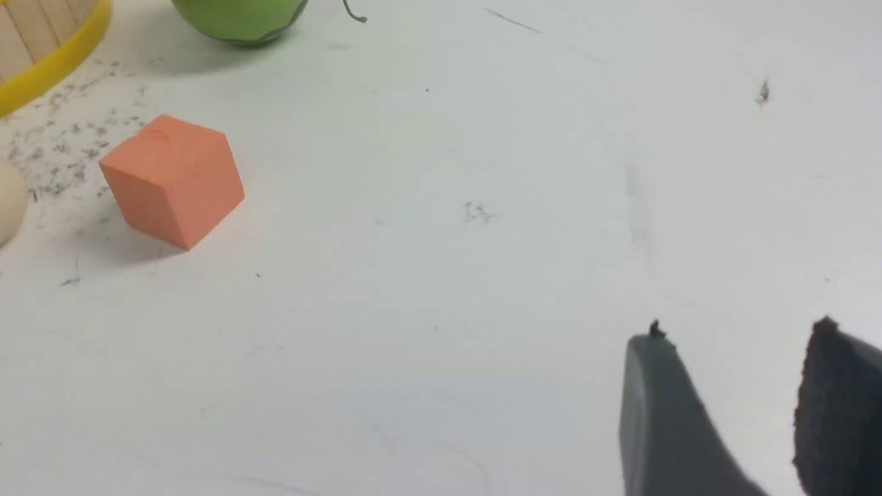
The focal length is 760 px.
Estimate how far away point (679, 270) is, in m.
0.283
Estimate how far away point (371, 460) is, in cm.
23.8
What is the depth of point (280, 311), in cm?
28.5
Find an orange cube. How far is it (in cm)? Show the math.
Position in the image: (171, 166)
Opposite edges: (125, 218), (228, 143)
Size in pixels = sqrt((228 - 125)^2 + (218 - 143)^2) = 127 px
Actual size ≈ 5.3 cm
Depth = focal length * actual size / size in pixels = 760 * 5.3 / 127 = 31.7 cm
